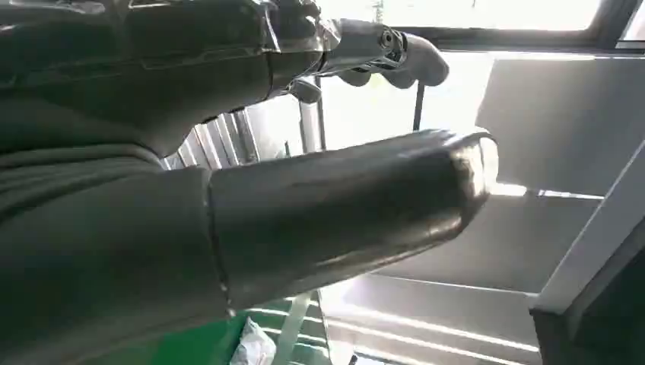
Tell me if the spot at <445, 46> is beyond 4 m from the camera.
Nope
